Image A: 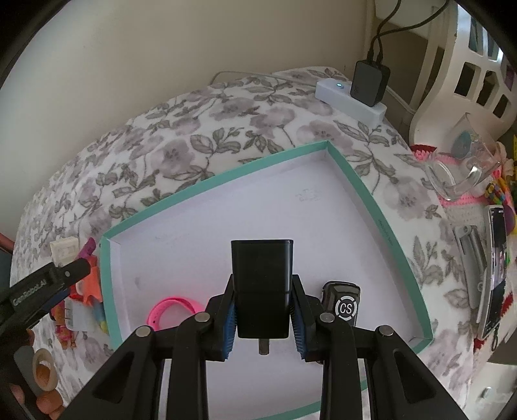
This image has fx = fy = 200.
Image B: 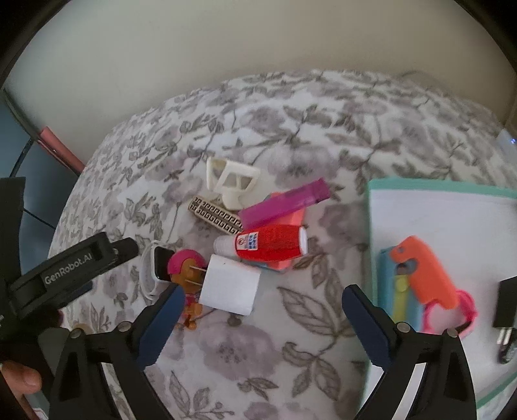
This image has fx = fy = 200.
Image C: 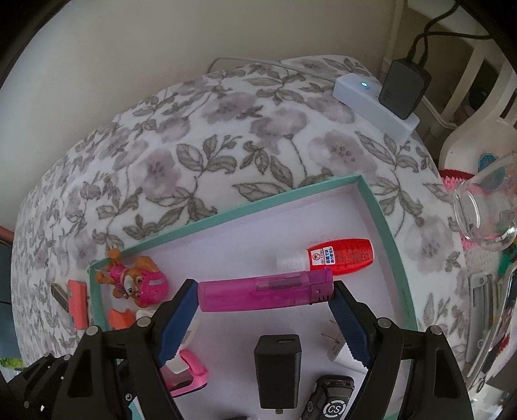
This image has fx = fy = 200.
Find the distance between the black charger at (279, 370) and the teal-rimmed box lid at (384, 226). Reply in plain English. It's about 5.1 in.
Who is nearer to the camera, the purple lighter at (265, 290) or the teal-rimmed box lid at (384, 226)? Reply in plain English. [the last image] The purple lighter is nearer the lens.
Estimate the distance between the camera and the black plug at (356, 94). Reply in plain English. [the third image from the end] Around 8.6 in.
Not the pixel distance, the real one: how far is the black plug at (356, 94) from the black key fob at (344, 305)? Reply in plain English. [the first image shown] That's roughly 10.9 in.
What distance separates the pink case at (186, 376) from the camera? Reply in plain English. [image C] The depth is 5.5 in.
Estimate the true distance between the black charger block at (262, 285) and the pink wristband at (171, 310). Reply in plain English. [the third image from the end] I get 5.2 in.
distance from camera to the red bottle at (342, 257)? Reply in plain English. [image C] It's 5.5 in away.
